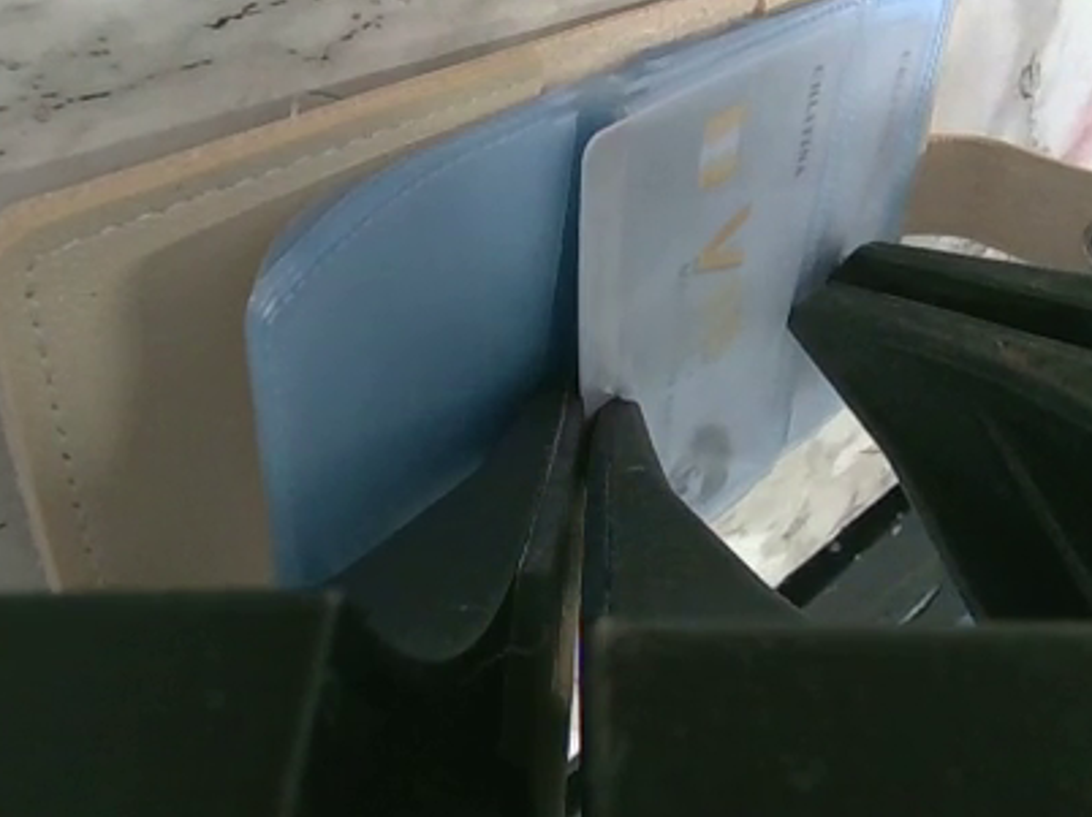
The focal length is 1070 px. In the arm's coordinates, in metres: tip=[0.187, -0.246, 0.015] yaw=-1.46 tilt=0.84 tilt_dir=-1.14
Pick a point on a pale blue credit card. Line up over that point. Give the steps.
Pale blue credit card: at (713, 240)
Spot straight below the gripper: (545, 404)
Error right in the image ≈ 0.024 m
Error up in the image ≈ 0.022 m
Image right, in the arm's axes = (cos(yaw), sin(yaw)) = (cos(-1.46), sin(-1.46)) = (0.111, -0.994)
Image up, in the arm's axes = (-sin(yaw), cos(yaw)) = (0.994, 0.111)
Move = error right × image right + error up × image up = 0.024 × (0.111, -0.994) + 0.022 × (0.994, 0.111) = (0.025, -0.021) m
New position = tip + move = (0.187, -0.246) + (0.025, -0.021) = (0.212, -0.267) m
Distance to move = √(0.025² + (-0.021)²) = 0.033 m
Lined up already (within 0.02 m)? 0.033 ≥ 0.02, so no
